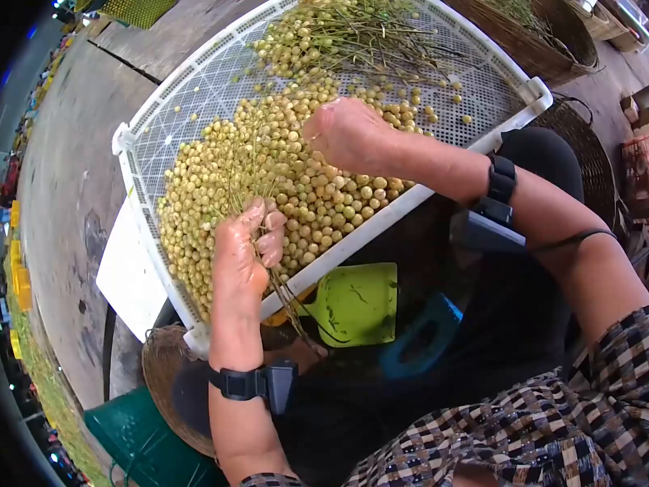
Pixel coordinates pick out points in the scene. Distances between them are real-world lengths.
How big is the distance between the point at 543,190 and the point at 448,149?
99 mm

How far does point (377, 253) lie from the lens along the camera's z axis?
66.0cm

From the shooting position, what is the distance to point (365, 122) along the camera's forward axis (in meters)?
0.21

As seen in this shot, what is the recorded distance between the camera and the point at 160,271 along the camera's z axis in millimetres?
400

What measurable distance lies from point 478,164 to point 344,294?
56.4 centimetres

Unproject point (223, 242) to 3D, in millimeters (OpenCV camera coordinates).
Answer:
(-104, -1, 241)

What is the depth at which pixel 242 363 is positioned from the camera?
0.24 m

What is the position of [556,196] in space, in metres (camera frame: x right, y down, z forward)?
(0.210, -0.045, 0.151)

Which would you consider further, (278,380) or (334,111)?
(278,380)

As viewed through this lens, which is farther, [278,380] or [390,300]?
[390,300]

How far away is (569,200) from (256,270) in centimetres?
32.6

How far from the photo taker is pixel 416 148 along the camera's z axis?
19.7 centimetres

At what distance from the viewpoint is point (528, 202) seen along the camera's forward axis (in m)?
0.16

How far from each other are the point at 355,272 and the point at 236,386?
502 millimetres

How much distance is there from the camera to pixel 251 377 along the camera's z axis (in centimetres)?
24.1

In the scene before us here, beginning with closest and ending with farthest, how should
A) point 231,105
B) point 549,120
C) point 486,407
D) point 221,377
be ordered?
point 486,407 → point 221,377 → point 231,105 → point 549,120

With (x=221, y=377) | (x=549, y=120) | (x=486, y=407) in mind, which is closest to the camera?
(x=486, y=407)

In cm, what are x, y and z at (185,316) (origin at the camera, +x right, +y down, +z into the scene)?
(-25.6, 12.9, 39.0)

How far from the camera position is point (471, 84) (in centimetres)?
33.3

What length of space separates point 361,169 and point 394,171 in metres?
0.03

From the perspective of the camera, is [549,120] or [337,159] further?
[549,120]

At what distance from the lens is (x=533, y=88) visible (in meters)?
0.27

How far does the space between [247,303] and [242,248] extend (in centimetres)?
5.8
